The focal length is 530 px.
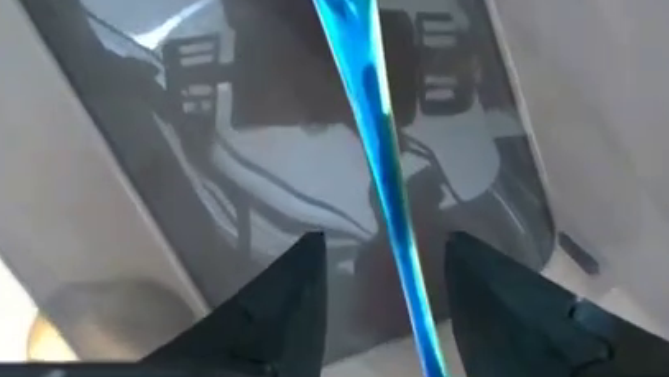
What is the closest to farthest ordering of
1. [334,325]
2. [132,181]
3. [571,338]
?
[571,338] → [132,181] → [334,325]

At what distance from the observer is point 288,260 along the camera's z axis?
0.089m

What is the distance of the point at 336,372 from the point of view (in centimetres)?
21.0

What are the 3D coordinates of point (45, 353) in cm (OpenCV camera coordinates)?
(-10.6, 6.0, 19.9)

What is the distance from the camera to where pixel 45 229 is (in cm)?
18.2

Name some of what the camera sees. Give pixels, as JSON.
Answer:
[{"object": "iridescent spoon", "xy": [380, 140]}]

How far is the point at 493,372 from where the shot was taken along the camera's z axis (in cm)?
8.3

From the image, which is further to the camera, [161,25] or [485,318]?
[161,25]

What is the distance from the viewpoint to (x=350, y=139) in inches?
6.86

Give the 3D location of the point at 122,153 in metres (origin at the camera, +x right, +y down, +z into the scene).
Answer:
(-0.069, -0.011, 0.173)

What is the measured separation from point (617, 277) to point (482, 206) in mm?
63

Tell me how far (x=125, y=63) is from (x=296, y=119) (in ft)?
0.180

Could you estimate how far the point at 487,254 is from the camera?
9.3cm

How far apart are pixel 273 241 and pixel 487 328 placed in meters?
0.112

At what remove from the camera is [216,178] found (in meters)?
0.177

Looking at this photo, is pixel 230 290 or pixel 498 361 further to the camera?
pixel 230 290

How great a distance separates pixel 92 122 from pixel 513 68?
0.443ft

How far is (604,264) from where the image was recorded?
7.76 inches
